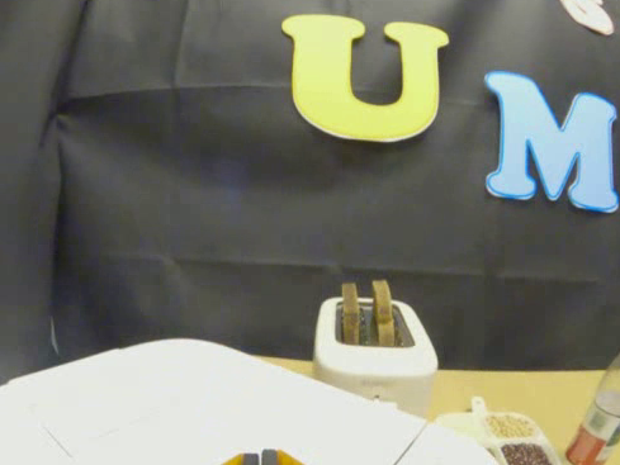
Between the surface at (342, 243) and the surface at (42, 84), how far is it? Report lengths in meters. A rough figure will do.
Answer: 0.83 m
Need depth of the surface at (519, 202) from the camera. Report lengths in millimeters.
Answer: 768 mm
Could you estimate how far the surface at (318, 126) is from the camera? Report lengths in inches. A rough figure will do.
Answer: 32 in
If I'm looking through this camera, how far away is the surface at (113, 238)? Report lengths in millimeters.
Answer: 839 mm
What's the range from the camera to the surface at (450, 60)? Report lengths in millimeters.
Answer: 783 mm
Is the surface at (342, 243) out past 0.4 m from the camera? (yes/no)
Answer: Yes
